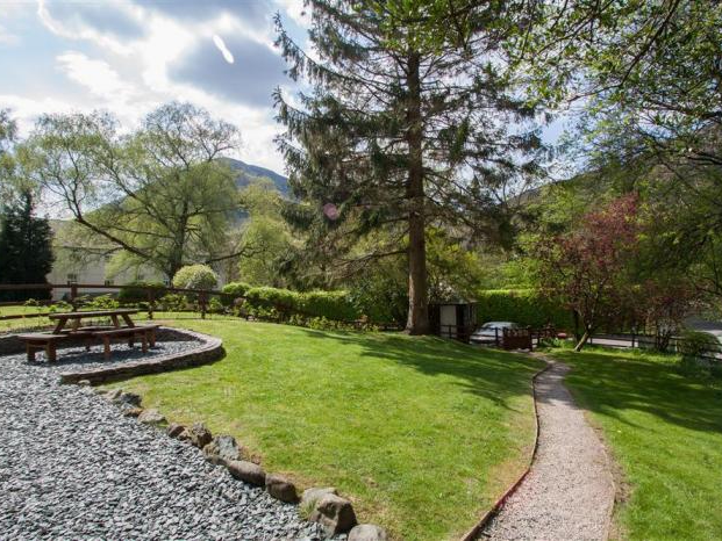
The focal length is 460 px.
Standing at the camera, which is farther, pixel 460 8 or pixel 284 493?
pixel 460 8

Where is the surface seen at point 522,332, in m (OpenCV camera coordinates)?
(6.78, 2.61, 18.96)

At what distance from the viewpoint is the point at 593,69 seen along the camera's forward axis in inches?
250

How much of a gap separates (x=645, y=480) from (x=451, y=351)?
27.8 feet

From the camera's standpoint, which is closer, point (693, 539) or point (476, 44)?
point (693, 539)

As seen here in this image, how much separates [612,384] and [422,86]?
10.8m

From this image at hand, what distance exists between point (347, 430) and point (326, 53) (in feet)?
42.8

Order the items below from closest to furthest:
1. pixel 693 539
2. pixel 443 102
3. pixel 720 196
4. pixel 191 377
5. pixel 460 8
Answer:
pixel 693 539 < pixel 460 8 < pixel 191 377 < pixel 720 196 < pixel 443 102

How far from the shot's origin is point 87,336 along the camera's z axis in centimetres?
934

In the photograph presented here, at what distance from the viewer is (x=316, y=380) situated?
7.90 metres

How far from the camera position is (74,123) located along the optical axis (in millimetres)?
27527

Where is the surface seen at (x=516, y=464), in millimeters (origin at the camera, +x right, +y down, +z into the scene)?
(1845, 2304, 5353)

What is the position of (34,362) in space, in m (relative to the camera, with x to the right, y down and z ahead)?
(-6.19, 1.75, 8.91)

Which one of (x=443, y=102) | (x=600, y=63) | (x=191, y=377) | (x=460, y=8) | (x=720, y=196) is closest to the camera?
(x=460, y=8)

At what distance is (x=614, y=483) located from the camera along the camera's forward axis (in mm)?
5017

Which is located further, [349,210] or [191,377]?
[349,210]

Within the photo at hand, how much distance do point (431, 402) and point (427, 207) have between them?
8.27 m

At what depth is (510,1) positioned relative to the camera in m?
5.40

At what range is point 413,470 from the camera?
473 cm

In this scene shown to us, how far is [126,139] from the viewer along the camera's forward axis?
95.6 feet

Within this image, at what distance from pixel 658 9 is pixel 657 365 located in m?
12.7

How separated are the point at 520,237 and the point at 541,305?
9.24 m

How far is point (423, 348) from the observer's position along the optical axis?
13334 mm
